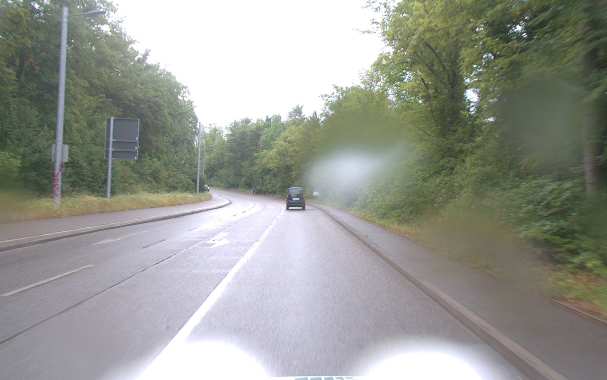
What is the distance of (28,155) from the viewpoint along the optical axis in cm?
2315

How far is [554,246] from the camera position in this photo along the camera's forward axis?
9.43 m

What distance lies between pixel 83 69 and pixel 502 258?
3285 cm

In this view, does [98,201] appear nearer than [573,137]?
No

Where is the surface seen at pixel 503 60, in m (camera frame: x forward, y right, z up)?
(13.98, 5.33, 3.29)

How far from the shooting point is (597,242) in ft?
27.3

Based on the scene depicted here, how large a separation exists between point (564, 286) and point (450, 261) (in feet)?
11.7

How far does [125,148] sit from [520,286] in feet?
85.0

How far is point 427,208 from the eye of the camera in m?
19.9

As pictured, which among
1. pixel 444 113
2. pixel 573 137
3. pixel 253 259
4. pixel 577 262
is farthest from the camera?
pixel 444 113

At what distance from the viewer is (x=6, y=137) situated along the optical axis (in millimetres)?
21999

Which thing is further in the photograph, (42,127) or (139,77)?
(139,77)

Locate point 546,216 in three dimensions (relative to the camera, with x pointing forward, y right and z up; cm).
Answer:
(1018, 474, -56)

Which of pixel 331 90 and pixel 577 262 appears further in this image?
pixel 331 90

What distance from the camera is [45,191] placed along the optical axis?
2452cm

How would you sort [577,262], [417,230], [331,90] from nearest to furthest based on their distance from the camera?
[577,262], [417,230], [331,90]

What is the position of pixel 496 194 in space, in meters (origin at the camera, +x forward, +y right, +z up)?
(13.69, 5.04, -0.20)

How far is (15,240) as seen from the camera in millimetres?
13654

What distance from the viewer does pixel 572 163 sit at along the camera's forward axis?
1123 centimetres

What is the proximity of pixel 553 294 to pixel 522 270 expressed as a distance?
1.47 meters

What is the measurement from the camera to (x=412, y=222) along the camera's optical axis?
20126 mm

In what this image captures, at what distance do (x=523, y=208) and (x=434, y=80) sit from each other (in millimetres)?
11361

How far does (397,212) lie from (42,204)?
14.5 metres
